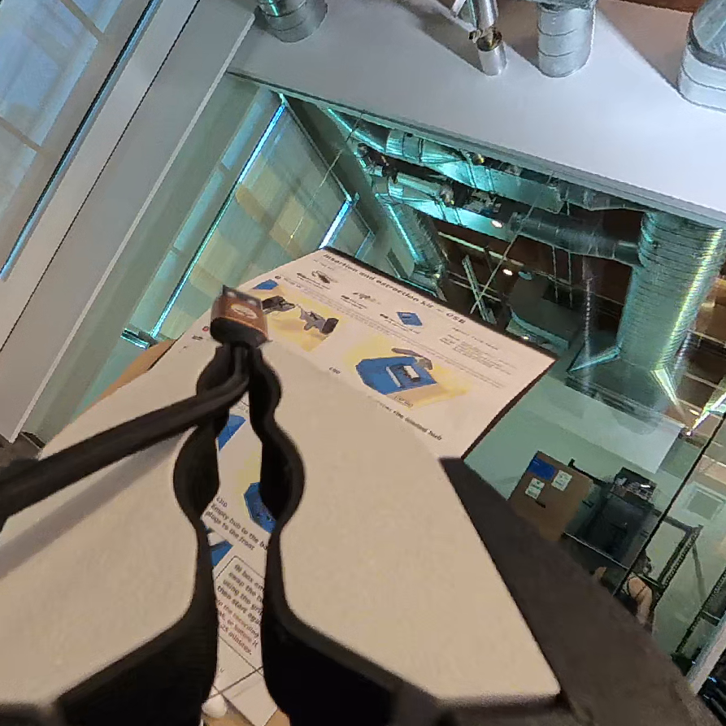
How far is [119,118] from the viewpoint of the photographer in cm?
351.8

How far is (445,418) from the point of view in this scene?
55.7 centimetres

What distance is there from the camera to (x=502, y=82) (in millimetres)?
3131

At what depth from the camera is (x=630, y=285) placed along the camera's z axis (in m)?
4.94
